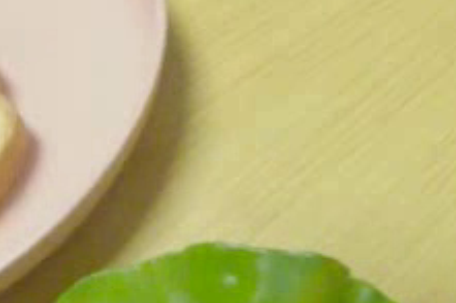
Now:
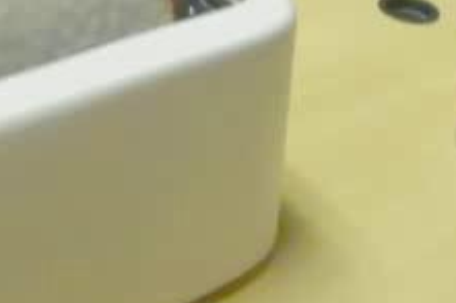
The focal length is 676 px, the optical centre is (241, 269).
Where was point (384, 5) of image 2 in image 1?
out of view
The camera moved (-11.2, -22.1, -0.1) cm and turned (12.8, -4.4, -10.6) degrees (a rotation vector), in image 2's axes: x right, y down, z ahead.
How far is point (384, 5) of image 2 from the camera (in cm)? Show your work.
Same point in image 1: out of view, so can't triangulate
Depth by eye ≈ 57.0 cm
